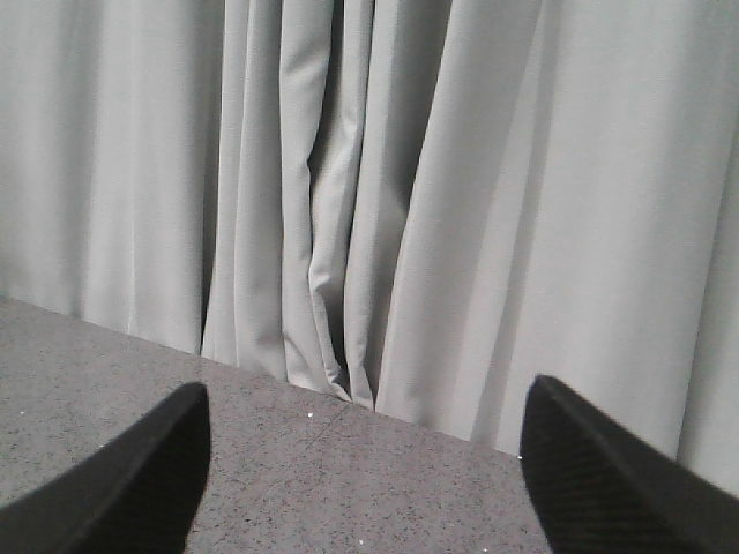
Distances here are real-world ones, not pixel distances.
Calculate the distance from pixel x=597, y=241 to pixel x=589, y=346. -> Looks like 98 mm.
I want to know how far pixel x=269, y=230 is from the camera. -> Depth: 623 mm.
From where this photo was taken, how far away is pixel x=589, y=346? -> Somewhere near 530 mm.
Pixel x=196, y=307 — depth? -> It's roughly 693 mm from the lens.
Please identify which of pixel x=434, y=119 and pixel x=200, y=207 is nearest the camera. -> Pixel x=434, y=119 is the nearer one.
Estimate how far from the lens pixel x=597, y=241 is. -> 521 mm from the camera.
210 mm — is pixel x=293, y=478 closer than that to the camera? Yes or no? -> no
